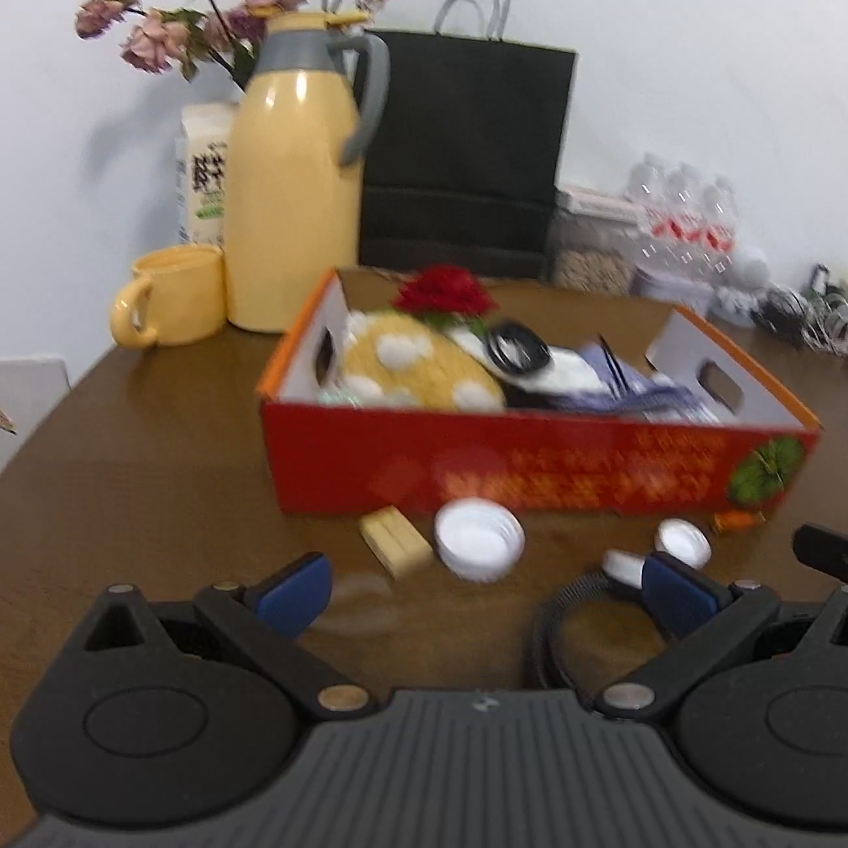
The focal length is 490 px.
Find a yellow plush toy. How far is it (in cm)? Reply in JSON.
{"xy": [394, 363], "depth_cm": 25.6}
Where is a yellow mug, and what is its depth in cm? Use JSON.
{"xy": [173, 301], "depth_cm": 36.5}
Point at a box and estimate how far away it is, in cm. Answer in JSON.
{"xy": [333, 457], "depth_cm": 22.0}
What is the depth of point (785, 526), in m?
0.29
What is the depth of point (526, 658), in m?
0.19
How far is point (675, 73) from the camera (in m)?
0.53
